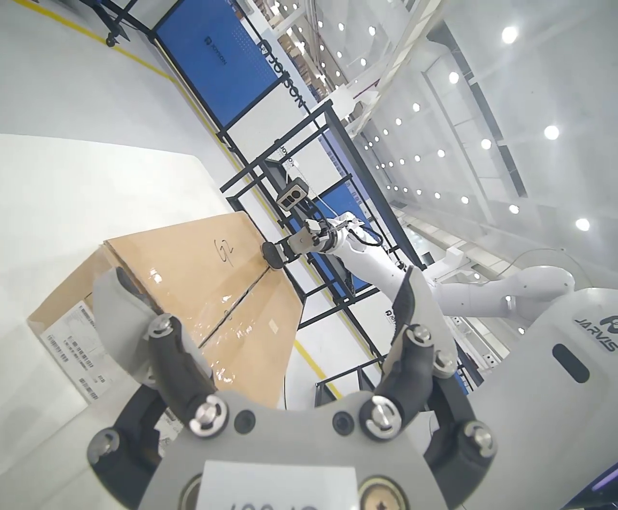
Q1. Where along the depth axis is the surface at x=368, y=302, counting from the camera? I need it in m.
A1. 3.16 m

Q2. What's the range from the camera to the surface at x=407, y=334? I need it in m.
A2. 0.08 m

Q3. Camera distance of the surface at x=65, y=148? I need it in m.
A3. 0.36 m

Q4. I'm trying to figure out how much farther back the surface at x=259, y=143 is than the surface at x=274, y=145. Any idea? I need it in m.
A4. 2.06 m

